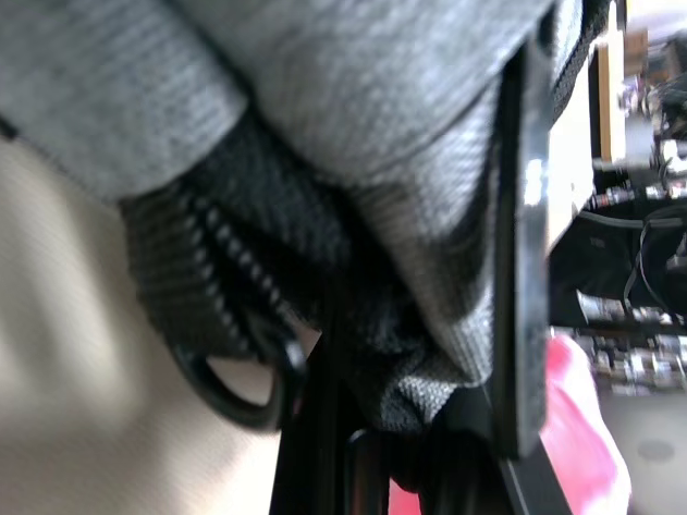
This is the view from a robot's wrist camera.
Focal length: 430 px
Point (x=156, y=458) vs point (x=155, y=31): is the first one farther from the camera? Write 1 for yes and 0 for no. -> 1
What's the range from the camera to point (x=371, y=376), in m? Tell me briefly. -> About 0.056 m.
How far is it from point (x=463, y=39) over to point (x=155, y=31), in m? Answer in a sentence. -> That's roughly 0.028 m.
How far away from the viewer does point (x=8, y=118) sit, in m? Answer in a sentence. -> I'd say 0.043 m.
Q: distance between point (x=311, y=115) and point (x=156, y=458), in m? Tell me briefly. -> About 0.068 m apart.
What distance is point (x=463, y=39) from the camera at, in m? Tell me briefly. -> 0.038 m from the camera.
